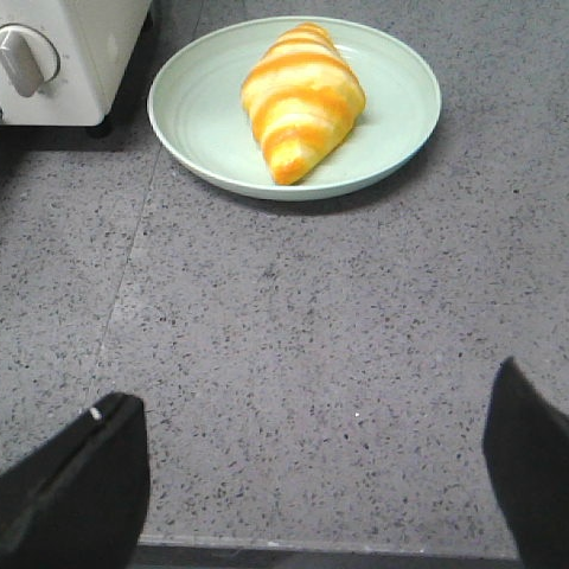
The arm's lateral step to align the jaws with the plate at (400, 71) is 6.7 centimetres to the right.
The axial distance from the jaws to the plate at (400, 71) is 35.7 centimetres.
